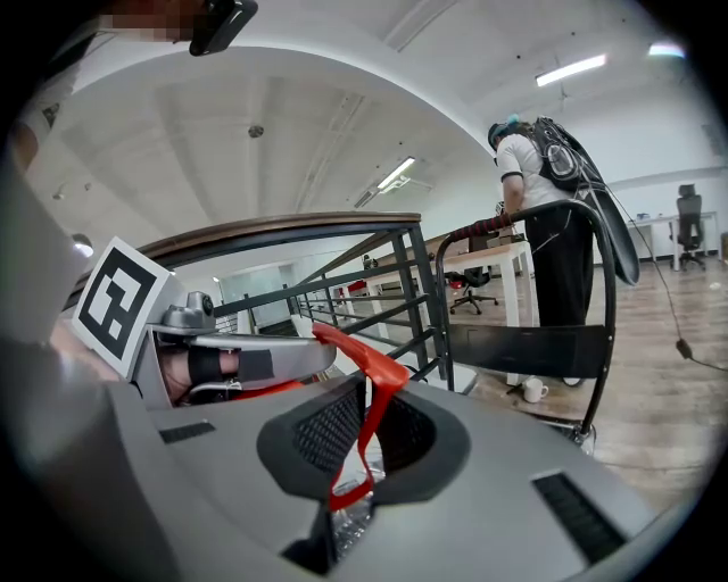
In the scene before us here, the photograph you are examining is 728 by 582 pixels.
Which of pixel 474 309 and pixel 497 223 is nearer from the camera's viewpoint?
pixel 497 223

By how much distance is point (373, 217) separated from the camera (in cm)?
66.4

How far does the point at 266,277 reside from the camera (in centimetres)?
582.8

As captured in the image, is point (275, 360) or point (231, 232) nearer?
point (275, 360)

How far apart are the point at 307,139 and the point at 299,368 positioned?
12.849ft

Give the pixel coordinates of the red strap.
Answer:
[362,352]

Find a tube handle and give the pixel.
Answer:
(597, 227)

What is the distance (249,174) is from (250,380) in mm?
4516

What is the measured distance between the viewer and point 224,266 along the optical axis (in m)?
4.830

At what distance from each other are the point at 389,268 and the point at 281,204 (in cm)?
516.6

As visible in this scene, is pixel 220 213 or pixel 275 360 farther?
pixel 220 213

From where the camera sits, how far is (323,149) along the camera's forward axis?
9.061 feet

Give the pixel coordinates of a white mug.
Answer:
(532,390)

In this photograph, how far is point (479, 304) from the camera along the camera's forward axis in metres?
2.221

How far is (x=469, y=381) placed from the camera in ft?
2.637

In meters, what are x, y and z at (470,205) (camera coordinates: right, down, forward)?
(2.470, -2.083, 3.542)

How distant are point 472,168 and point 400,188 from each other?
2.247 m

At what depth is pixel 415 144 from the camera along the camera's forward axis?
9.780ft

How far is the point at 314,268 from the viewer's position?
6.619 m

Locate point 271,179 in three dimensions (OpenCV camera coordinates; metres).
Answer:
(-2.246, -2.638, 3.313)
